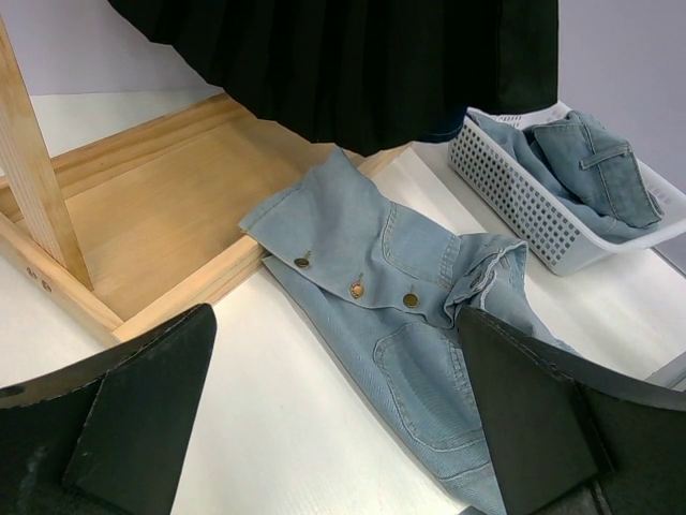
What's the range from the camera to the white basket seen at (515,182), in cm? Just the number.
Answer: 58.4
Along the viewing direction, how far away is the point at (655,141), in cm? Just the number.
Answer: 73.8
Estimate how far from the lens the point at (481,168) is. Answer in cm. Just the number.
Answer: 63.9
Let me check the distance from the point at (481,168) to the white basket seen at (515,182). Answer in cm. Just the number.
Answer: 7.0
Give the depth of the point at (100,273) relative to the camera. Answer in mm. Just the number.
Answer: 426
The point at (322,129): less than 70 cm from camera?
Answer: Yes
